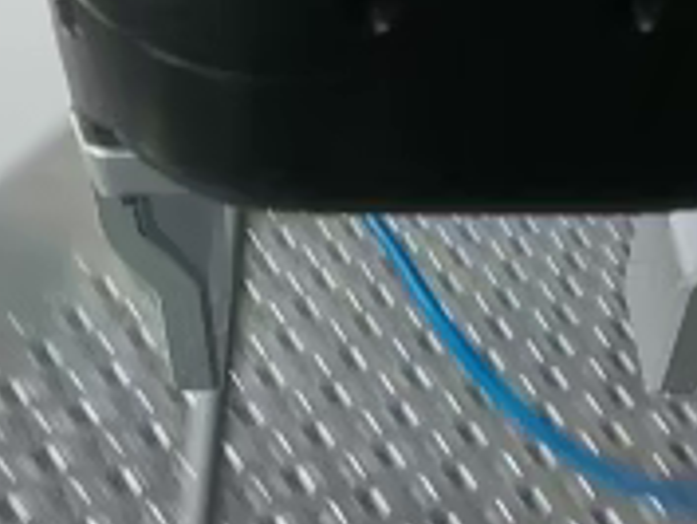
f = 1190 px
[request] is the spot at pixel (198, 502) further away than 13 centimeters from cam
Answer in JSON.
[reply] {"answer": true}
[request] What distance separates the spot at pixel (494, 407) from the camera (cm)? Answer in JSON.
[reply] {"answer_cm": 35.0}
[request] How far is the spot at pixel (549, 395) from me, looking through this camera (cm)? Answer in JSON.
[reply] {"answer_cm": 36.0}
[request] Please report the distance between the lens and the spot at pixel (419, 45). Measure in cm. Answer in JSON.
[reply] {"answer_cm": 8.3}
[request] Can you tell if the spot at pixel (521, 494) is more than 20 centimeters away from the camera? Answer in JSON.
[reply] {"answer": true}
